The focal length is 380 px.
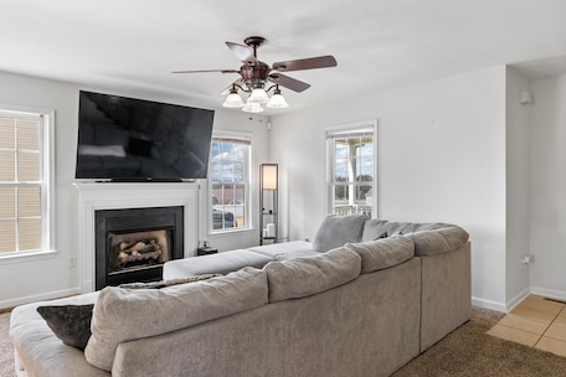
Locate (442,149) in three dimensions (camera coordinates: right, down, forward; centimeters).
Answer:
(170, -42, 417)

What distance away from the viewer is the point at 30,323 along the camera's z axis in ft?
6.07

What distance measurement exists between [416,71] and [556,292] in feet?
9.13

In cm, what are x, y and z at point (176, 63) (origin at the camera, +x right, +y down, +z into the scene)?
(-99, -116, 345)

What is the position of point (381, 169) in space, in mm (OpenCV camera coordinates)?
(1196, -236, 4717)

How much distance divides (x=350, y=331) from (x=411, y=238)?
986 millimetres

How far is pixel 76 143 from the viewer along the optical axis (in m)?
4.05

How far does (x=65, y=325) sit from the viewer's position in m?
1.47

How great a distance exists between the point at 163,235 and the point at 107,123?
163cm

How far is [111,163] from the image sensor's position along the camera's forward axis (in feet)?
13.7

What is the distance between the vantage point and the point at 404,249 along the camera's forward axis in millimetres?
2598

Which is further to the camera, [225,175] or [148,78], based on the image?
[225,175]

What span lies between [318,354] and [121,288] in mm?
1023

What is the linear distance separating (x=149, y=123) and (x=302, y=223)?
264 centimetres

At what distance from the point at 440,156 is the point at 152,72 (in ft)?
10.4

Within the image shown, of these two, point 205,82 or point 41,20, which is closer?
point 41,20

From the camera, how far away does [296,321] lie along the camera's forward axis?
1.81m

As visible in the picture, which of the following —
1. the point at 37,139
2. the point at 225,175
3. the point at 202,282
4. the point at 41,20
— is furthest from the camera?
the point at 225,175

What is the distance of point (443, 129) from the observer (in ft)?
13.6

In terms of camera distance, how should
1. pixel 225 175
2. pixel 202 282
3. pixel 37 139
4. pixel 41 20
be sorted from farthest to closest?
pixel 225 175 → pixel 37 139 → pixel 41 20 → pixel 202 282

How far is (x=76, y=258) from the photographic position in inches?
161

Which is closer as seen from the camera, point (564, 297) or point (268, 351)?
point (268, 351)

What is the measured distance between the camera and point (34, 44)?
9.48 feet
